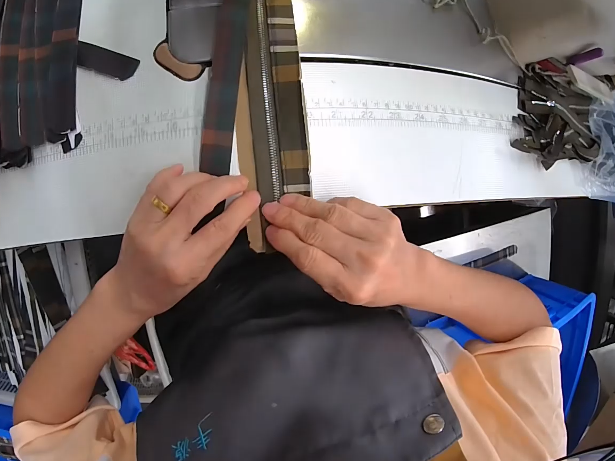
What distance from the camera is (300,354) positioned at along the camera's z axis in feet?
0.751

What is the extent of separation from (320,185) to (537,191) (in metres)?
0.271

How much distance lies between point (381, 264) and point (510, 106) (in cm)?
25.4

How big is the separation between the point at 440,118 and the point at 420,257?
5.03 inches

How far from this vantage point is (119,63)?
0.197 metres

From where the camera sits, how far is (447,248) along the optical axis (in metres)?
0.599

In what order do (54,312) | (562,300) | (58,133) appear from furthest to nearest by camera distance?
(562,300) → (54,312) → (58,133)

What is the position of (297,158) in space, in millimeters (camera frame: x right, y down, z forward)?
(-7, -54, 240)

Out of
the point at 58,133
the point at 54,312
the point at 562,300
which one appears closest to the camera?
the point at 58,133

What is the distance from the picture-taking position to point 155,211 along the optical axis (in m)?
0.192

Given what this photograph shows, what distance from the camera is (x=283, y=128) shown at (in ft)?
0.774

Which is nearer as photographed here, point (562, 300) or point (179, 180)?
point (179, 180)

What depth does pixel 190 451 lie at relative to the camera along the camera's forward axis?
0.173m

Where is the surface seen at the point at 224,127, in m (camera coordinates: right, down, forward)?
(-0.058, -0.075, 0.224)

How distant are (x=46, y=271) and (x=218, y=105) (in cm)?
31.0

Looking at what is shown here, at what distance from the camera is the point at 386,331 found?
24.7 cm

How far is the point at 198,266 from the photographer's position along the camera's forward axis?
0.648 ft

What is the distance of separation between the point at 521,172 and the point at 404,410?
0.902 ft

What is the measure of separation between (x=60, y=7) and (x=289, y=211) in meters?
0.264

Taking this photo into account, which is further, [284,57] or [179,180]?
[284,57]

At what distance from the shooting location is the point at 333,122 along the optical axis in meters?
0.249

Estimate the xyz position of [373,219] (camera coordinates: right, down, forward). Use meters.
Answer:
(0.044, -0.008, 0.217)

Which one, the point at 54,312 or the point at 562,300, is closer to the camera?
the point at 54,312
